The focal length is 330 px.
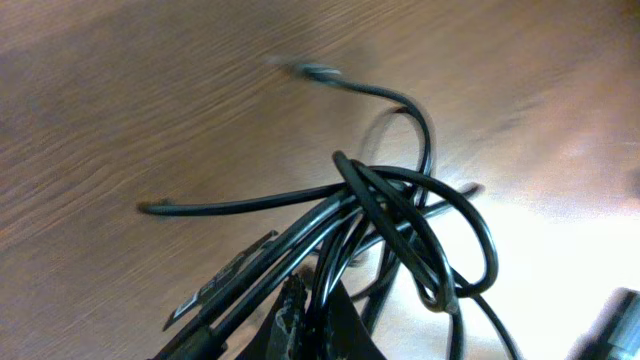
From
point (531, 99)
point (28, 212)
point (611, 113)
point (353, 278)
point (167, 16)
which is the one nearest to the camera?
point (28, 212)

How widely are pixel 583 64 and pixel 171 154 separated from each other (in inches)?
22.05

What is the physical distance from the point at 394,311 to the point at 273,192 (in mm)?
169

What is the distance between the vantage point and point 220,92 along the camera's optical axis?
0.259 metres

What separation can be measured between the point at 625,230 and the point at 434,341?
15.49 inches

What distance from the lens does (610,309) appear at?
0.460 metres

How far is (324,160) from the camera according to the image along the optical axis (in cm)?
29.3

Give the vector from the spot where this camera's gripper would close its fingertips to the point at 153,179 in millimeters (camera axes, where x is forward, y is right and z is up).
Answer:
(142, -122, 34)

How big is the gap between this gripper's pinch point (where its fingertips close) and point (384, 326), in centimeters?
25.0

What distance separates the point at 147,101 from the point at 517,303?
447 mm

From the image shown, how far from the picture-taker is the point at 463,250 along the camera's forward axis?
1.170 feet

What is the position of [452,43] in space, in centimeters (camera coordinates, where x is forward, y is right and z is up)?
(36.2, 14.8, 15.4)

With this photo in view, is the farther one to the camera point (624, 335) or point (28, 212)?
point (624, 335)

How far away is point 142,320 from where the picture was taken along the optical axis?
9.07 inches

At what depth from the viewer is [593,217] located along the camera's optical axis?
0.461m

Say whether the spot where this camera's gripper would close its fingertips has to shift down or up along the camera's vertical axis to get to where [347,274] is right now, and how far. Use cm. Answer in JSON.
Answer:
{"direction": "down", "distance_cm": 5.2}

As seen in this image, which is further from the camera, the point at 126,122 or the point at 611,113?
the point at 611,113

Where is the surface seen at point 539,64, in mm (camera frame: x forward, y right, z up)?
(424, 288, 153)

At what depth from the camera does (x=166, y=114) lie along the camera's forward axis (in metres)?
0.242

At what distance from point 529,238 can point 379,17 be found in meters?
0.320

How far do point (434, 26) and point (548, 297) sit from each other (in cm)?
36.6

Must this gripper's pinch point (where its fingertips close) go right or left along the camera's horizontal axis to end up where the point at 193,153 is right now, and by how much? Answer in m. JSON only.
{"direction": "left", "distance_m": 0.097}

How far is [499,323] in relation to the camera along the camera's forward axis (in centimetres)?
36.8

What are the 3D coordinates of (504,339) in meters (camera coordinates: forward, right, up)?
(0.374, 0.214, -0.185)

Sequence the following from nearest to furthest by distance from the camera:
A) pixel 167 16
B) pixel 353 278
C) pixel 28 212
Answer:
1. pixel 28 212
2. pixel 167 16
3. pixel 353 278

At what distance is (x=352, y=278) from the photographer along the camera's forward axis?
0.979 ft

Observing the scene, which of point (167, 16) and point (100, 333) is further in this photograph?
point (167, 16)
